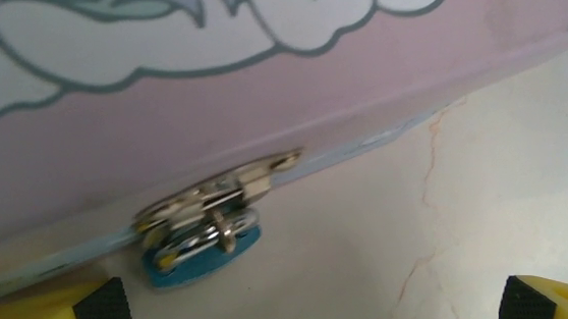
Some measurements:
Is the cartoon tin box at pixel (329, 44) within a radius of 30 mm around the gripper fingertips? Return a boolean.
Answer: false
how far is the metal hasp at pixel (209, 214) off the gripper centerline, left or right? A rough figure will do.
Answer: 2 cm left
